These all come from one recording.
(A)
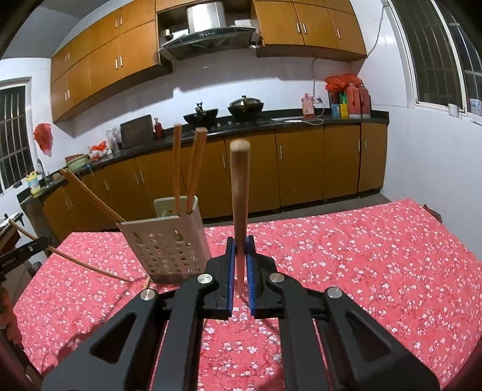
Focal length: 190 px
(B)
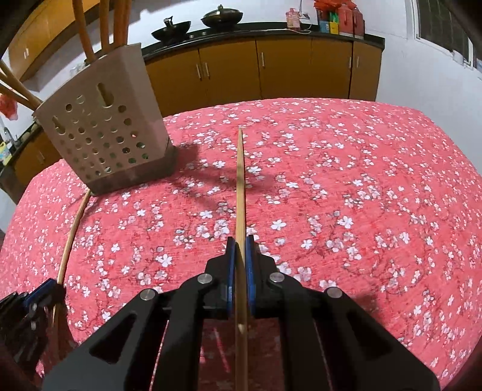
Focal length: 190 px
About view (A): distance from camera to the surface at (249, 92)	1.7 meters.
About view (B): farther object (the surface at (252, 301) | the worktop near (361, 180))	The worktop near (361, 180).
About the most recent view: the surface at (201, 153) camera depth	0.2 meters.
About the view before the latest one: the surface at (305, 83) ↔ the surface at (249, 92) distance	0.6 meters.
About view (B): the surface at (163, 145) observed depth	0.2 meters.
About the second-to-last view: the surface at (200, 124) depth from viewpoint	1.5 meters.
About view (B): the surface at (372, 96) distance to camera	1.2 meters.
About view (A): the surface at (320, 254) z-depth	0.3 meters.
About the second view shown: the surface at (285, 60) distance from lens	1.0 meters.
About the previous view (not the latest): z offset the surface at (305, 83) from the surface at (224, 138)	0.3 meters.
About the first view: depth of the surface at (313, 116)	1.6 meters.
